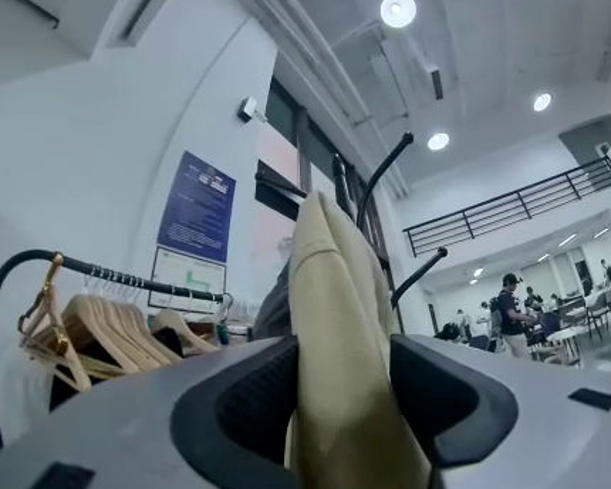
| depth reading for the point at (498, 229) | 372 centimetres |
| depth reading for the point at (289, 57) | 232 centimetres |
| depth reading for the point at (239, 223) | 106 centimetres |
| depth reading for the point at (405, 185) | 556 centimetres |
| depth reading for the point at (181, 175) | 86 centimetres |
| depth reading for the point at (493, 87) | 298 centimetres |
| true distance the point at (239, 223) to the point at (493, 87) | 596 centimetres |
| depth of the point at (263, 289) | 151 centimetres |
